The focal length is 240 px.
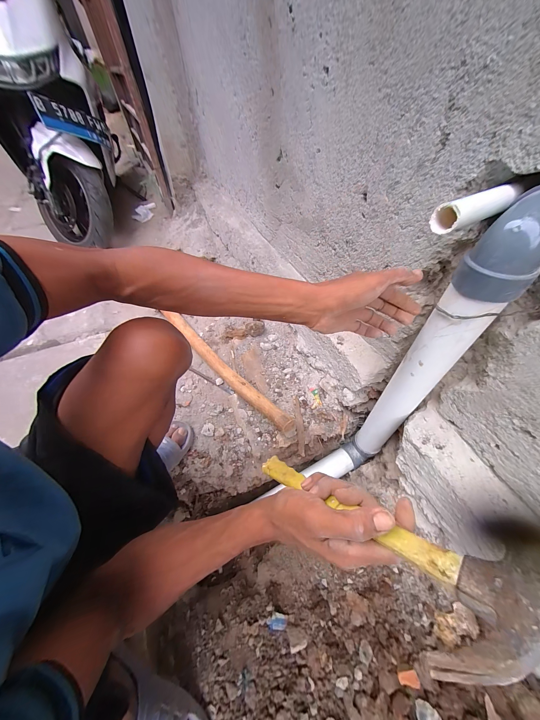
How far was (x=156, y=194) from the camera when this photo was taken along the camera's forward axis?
157.2 centimetres

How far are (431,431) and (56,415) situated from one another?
56.1cm

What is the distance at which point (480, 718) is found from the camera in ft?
0.969

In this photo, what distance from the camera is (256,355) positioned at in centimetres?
73.1

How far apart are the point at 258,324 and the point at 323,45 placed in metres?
0.552

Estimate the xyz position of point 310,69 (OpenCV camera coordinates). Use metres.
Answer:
(0.070, -0.505, 0.421)

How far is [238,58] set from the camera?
63.1 cm

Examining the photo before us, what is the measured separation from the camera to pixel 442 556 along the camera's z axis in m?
0.184

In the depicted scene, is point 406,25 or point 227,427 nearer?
point 406,25

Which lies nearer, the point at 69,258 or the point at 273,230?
the point at 69,258

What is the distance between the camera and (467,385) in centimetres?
36.3

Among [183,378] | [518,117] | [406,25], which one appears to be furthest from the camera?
[183,378]

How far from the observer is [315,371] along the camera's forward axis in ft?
2.154

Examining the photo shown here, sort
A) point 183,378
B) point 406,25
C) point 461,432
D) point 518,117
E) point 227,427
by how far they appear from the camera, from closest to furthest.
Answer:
point 518,117 → point 406,25 → point 461,432 → point 227,427 → point 183,378

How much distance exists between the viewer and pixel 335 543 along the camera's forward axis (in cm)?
21.4

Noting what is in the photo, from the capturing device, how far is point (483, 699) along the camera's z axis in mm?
299

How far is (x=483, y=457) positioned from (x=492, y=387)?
12.4 centimetres

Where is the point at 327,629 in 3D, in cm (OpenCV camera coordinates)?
(9.3, 43.6, 39.3)

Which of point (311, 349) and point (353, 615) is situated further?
point (311, 349)

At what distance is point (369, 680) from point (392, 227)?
2.181 feet

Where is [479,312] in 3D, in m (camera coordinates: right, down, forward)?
(0.230, -0.052, 0.266)

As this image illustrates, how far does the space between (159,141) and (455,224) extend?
5.494 feet

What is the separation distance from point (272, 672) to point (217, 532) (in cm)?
30.9
